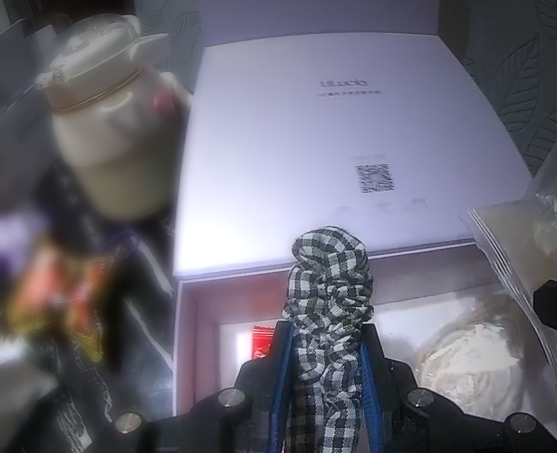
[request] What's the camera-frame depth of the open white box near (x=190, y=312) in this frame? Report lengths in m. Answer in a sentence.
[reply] Its depth is about 0.169 m.
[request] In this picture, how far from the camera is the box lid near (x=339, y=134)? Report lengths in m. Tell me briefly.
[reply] Roughly 0.202 m from the viewpoint.
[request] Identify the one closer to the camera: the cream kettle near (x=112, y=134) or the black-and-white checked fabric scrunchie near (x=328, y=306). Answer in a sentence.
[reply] The black-and-white checked fabric scrunchie is the nearer one.
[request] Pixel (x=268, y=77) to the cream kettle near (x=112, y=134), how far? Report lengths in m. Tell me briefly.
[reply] roughly 0.119 m
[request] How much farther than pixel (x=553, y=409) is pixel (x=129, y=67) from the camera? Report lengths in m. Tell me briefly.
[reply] Around 0.058 m, I think.
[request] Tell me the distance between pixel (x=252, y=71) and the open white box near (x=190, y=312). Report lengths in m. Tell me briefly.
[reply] 0.181 m
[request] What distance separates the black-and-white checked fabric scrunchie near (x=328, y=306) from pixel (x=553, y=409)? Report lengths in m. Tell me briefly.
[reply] Straight line: 0.175 m.
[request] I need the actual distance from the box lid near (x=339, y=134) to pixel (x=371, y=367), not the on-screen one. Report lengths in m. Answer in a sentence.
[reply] That's roughly 0.149 m.
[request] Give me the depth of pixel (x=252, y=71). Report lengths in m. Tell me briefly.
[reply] Somewhere near 0.244 m.
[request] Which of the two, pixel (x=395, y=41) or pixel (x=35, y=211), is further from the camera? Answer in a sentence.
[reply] That would be pixel (x=35, y=211).
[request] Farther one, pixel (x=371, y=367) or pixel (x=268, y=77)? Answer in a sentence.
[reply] Pixel (x=268, y=77) is further away.
